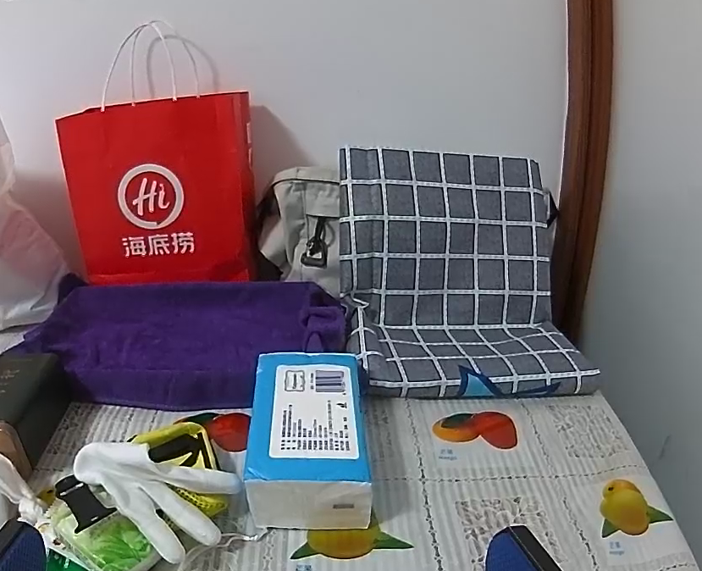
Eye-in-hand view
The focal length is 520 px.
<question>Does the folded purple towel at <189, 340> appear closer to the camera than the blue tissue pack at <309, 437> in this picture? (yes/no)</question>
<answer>no</answer>
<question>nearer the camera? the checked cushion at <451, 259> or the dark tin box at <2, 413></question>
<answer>dark tin box</answer>
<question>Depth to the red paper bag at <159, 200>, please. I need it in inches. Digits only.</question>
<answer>23.9</answer>
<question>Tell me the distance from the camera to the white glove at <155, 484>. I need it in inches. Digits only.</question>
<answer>12.5</answer>
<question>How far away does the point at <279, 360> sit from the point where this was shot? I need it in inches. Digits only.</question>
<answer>17.7</answer>
